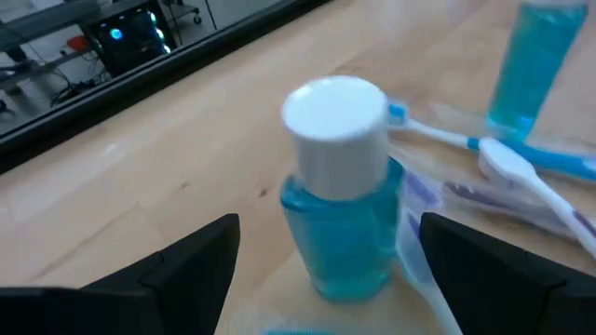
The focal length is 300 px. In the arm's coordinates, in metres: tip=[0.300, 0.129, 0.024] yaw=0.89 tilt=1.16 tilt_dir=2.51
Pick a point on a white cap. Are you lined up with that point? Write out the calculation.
White cap: at (336, 110)
Spot straight below the gripper: (328, 223)
Error right in the image ≈ 0.003 m
Error up in the image ≈ -0.009 m (as if seen from straight overhead; perspective puts the point's pixel above the landing spot)
Image right, in the arm's axes = (cos(yaw), sin(yaw)) = (cos(0.89), sin(0.89)) = (0.629, 0.777)
Image up, in the arm's axes = (-sin(yaw), cos(yaw)) = (-0.777, 0.629)
Move = error right × image right + error up × image up = 0.003 × (0.629, 0.777) + (-0.009) × (-0.777, 0.629) = (0.009, -0.003) m
Goal = tip + move = (0.300, 0.129) + (0.009, -0.003) = (0.309, 0.126) m
Length of the move = √(0.009² + (-0.003)²) = 0.009 m
Lined up (within 0.02 m)? 0.009 < 0.02, so yes
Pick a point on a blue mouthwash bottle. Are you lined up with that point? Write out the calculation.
Blue mouthwash bottle: at (340, 192)
Spot straight below the gripper: (328, 223)
Error right in the image ≈ 0.004 m
Error up in the image ≈ -0.017 m (as if seen from straight overhead; perspective puts the point's pixel above the landing spot)
Image right, in the arm's axes = (cos(yaw), sin(yaw)) = (cos(0.89), sin(0.89)) = (0.629, 0.777)
Image up, in the arm's axes = (-sin(yaw), cos(yaw)) = (-0.777, 0.629)
Move = error right × image right + error up × image up = 0.004 × (0.629, 0.777) + (-0.017) × (-0.777, 0.629) = (0.016, -0.008) m
Goal = tip + move = (0.300, 0.129) + (0.016, -0.008) = (0.316, 0.121) m
Length of the move = √(0.016² + (-0.008)²) = 0.018 m
Lined up (within 0.02 m)? 0.018 < 0.02, so yes
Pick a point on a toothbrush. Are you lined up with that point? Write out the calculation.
Toothbrush: at (575, 166)
Spot straight below the gripper: (328, 223)
Error right in the image ≈ 0.118 m
Error up in the image ≈ 0.037 m
Image right, in the arm's axes = (cos(yaw), sin(yaw)) = (cos(0.89), sin(0.89)) = (0.629, 0.777)
Image up, in the arm's axes = (-sin(yaw), cos(yaw)) = (-0.777, 0.629)
Move = error right × image right + error up × image up = 0.118 × (0.629, 0.777) + 0.037 × (-0.777, 0.629) = (0.045, 0.115) m
Goal = tip + move = (0.300, 0.129) + (0.045, 0.115) = (0.345, 0.244) m
Length of the move = √(0.045² + 0.115²) = 0.123 m
Lined up (within 0.02 m)? 0.123 ≥ 0.02, so no
